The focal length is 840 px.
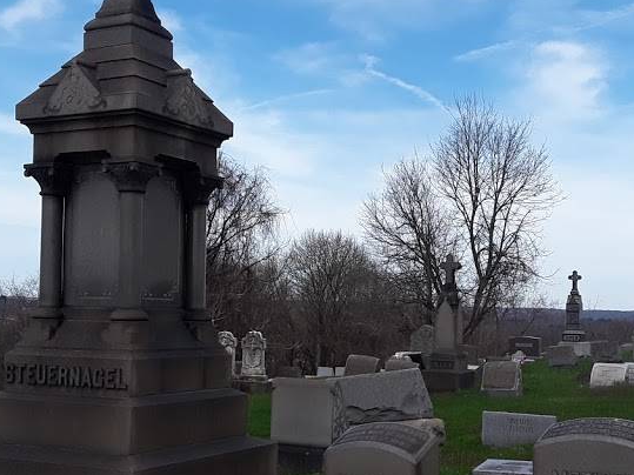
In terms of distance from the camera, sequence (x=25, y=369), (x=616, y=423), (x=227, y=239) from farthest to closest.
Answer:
(x=227, y=239) → (x=25, y=369) → (x=616, y=423)

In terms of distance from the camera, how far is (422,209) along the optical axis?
121 ft

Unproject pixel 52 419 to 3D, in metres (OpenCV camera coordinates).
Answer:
(-2.20, 1.52, 7.00)

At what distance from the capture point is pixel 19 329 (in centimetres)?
4005

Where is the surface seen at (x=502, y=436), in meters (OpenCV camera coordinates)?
(2.61, 2.80, 11.58)

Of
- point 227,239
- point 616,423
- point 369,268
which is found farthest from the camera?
point 369,268

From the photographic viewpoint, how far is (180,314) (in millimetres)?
7885

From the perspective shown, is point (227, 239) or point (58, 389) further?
point (227, 239)

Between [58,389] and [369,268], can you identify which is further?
[369,268]

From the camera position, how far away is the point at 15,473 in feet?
22.4

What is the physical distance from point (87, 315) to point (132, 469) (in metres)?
1.66

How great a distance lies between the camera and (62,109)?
742cm

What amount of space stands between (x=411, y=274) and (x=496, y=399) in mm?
18452

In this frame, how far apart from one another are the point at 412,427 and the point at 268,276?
115 ft

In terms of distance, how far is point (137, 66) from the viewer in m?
7.39

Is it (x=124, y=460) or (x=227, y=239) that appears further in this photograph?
(x=227, y=239)

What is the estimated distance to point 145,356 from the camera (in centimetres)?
697

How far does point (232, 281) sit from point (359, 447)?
31.3 metres

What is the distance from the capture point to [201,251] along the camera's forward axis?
318 inches

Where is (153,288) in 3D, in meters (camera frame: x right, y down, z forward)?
(-1.46, 0.46, 7.55)

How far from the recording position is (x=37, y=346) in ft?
24.5

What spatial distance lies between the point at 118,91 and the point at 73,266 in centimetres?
162

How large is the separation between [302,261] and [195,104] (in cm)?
3924
